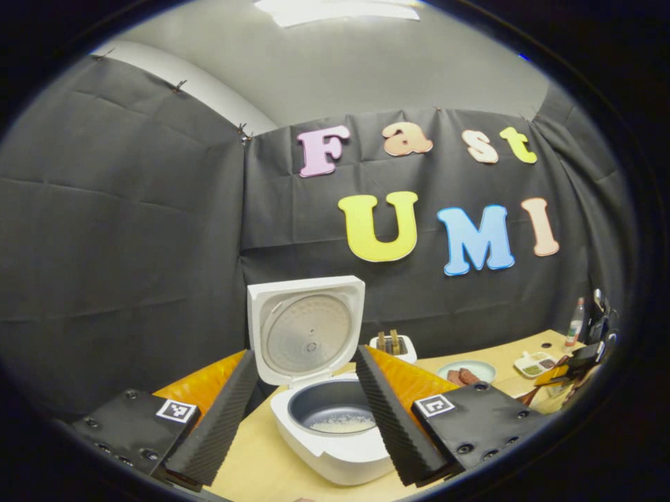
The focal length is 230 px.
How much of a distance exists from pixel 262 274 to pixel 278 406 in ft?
2.656

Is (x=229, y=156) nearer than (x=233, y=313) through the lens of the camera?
No

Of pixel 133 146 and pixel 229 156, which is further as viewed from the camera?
pixel 229 156

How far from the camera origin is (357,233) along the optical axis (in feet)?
3.249

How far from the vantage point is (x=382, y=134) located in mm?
1044

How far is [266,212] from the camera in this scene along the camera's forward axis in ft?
3.741

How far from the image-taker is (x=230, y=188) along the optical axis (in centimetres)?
110.6

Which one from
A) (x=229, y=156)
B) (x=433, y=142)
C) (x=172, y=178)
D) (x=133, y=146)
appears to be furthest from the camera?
(x=229, y=156)

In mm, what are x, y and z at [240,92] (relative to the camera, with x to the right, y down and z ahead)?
(-1089, -2352, 1967)

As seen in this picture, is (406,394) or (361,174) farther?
(361,174)

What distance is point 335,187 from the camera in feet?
3.502

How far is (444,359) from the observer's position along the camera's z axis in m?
0.755

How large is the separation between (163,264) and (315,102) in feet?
9.421

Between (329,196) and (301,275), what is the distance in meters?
0.461

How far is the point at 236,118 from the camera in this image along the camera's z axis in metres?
1.986

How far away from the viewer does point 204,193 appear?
90.9 cm

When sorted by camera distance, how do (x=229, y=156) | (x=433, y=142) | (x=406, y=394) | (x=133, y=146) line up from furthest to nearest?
(x=229, y=156) → (x=433, y=142) → (x=133, y=146) → (x=406, y=394)

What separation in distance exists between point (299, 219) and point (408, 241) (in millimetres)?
534

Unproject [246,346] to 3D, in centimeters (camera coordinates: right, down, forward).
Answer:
(-45.7, 59.1, 102.5)

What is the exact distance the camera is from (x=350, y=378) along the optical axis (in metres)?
0.456

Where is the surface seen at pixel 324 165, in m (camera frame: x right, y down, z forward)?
(-0.045, -0.521, 1.117)

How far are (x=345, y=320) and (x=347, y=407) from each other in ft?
0.894

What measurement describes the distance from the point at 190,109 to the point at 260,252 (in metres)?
1.024
